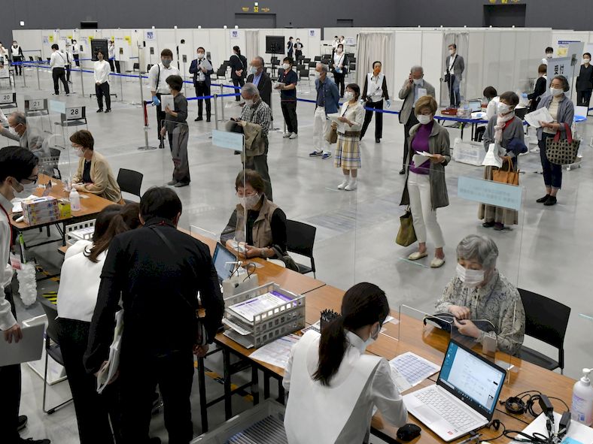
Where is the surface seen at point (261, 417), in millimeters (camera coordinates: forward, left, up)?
(3216, 178, -1002)

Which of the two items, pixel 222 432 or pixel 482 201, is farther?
pixel 482 201

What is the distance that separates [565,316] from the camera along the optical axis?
3.69 meters

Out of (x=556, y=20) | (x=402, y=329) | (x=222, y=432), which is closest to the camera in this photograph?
(x=222, y=432)

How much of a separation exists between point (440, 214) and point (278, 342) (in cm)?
199

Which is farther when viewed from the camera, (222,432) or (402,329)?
(402,329)

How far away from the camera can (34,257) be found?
22.7ft

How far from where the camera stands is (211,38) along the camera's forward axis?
2246 cm

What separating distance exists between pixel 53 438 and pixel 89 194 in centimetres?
306

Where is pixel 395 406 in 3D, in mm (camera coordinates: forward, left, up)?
(2601, -415, -772)

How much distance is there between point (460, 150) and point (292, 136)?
8.12 m

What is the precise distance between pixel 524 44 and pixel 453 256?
16.1m

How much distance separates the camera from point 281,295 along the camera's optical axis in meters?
3.95

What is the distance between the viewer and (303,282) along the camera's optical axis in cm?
442

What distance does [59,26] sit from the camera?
28813mm

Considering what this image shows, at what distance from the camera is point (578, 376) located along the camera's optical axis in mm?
4525

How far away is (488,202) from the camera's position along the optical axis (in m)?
3.79

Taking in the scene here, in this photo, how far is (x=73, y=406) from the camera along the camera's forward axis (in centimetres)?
436

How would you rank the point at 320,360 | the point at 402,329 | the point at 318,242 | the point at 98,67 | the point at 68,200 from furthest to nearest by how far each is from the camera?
the point at 98,67
the point at 318,242
the point at 68,200
the point at 402,329
the point at 320,360

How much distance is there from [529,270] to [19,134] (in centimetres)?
611

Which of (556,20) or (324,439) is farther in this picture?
(556,20)

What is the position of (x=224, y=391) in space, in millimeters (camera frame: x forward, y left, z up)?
(3993, 454, -1078)

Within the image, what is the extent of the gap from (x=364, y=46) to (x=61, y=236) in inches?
536
